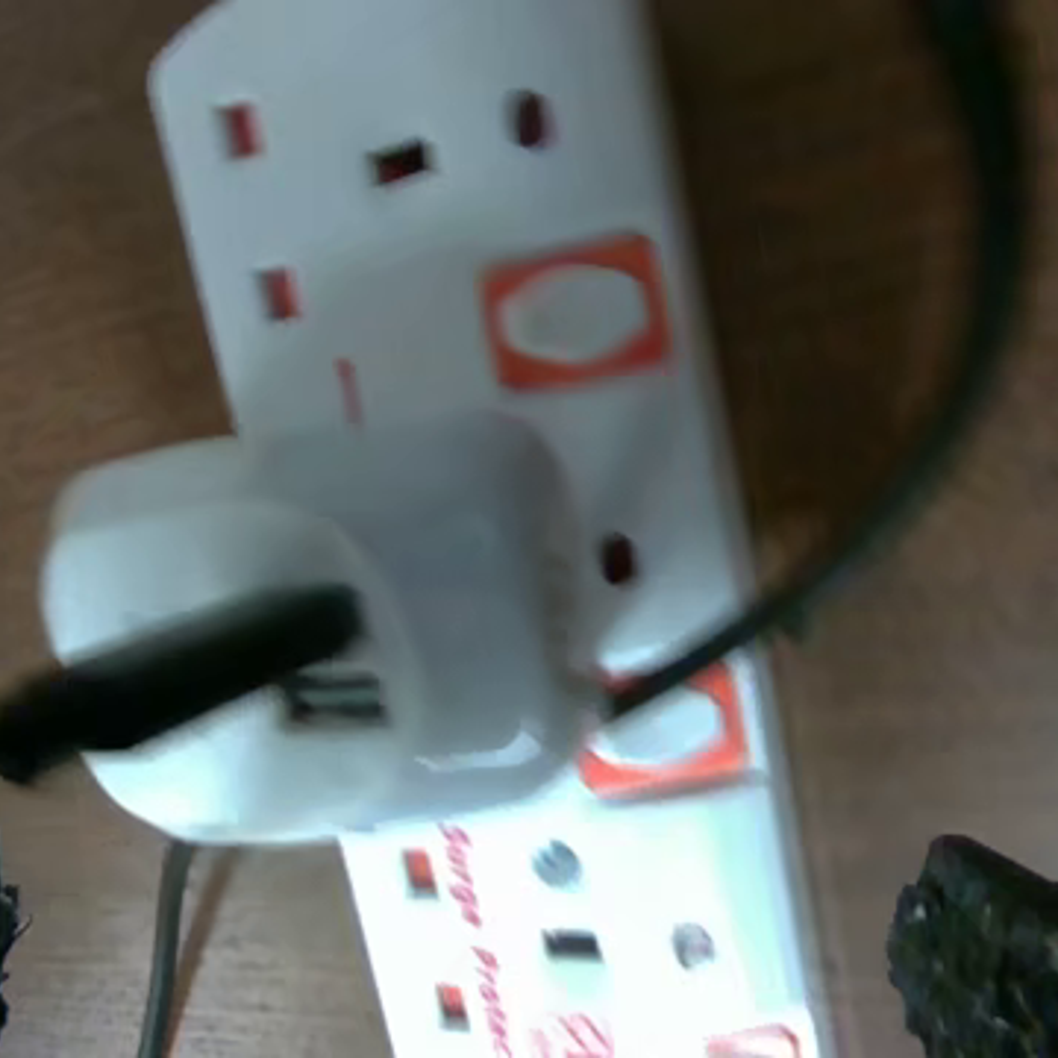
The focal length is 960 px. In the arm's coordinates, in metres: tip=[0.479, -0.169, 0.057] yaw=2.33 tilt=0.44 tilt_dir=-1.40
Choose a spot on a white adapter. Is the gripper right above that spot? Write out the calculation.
White adapter: at (459, 633)
Going straight down, the gripper lands at: (493, 834)
Error right in the image ≈ -0.001 m
Error up in the image ≈ 0.025 m
Image right, in the arm's axes = (cos(yaw), sin(yaw)) = (cos(2.33), sin(2.33)) = (-0.688, 0.725)
Image up, in the arm's axes = (-sin(yaw), cos(yaw)) = (-0.725, -0.688)
Move = error right × image right + error up × image up = -0.001 × (-0.688, 0.725) + 0.025 × (-0.725, -0.688) = (-0.017, -0.018) m
New position = tip + move = (0.479, -0.169) + (-0.017, -0.018) = (0.462, -0.187) m
Length of the move = √((-0.017)² + (-0.018)²) = 0.025 m
Lined up (within 0.02 m)? 0.025 ≥ 0.02, so no
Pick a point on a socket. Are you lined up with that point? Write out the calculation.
Socket: at (533, 324)
Going straight down, the gripper lands at: (493, 834)
Error right in the image ≈ -0.005 m, ignoring height (the point only appears right of the landing spot because of the viewpoint)
Error up in the image ≈ 0.054 m
Image right, in the arm's axes = (cos(yaw), sin(yaw)) = (cos(2.33), sin(2.33)) = (-0.688, 0.725)
Image up, in the arm's axes = (-sin(yaw), cos(yaw)) = (-0.725, -0.688)
Move = error right × image right + error up × image up = -0.005 × (-0.688, 0.725) + 0.054 × (-0.725, -0.688) = (-0.036, -0.041) m
New position = tip + move = (0.479, -0.169) + (-0.036, -0.041) = (0.443, -0.210) m
Length of the move = √((-0.036)² + (-0.041)²) = 0.055 m
Lined up (within 0.02 m)? 0.055 ≥ 0.02, so no
